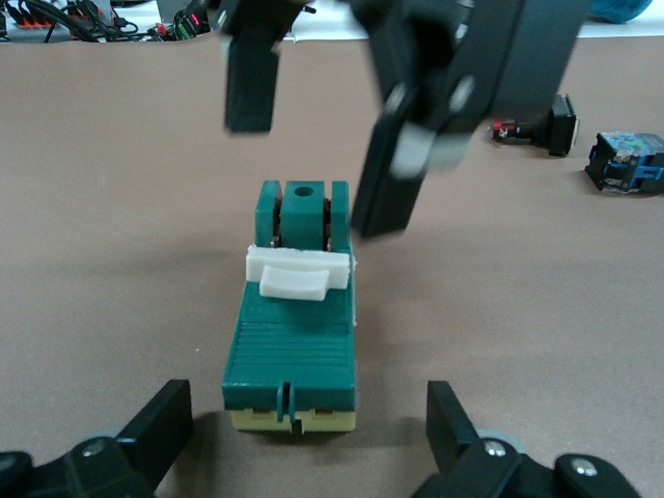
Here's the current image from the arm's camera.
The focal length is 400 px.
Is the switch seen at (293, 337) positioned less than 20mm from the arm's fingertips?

No.

